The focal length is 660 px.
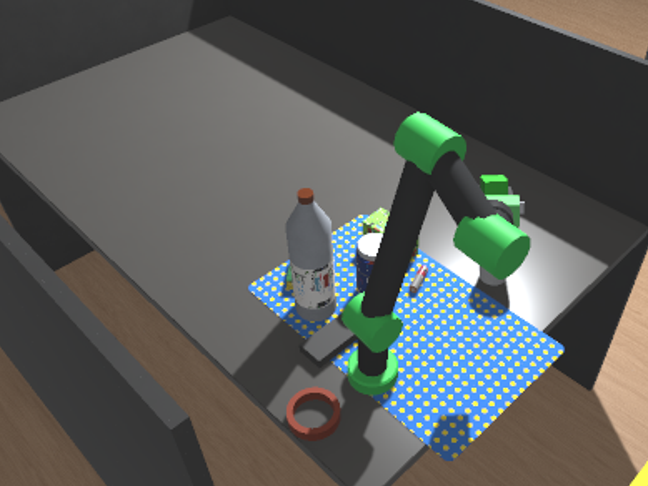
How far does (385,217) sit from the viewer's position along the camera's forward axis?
1505 mm

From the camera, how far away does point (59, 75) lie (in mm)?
2199

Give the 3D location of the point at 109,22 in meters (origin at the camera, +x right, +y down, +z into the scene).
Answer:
(-0.693, -0.717, 2.222)

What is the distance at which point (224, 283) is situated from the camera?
1493mm

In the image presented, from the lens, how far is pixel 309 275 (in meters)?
1.299

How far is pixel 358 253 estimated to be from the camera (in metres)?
1.354

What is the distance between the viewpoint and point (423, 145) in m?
0.961

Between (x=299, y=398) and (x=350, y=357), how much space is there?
129mm

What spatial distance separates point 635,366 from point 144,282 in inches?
61.16

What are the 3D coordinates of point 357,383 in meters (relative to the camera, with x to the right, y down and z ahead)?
(0.064, 0.266, 1.237)

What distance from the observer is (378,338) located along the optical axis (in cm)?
113.8

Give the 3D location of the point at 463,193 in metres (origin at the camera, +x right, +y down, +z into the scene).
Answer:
(0.202, -0.071, 0.934)

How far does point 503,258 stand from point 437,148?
187mm

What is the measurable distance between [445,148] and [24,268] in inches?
22.54

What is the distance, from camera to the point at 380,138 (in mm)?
1879

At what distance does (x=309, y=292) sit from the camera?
1332mm

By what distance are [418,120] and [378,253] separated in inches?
9.20
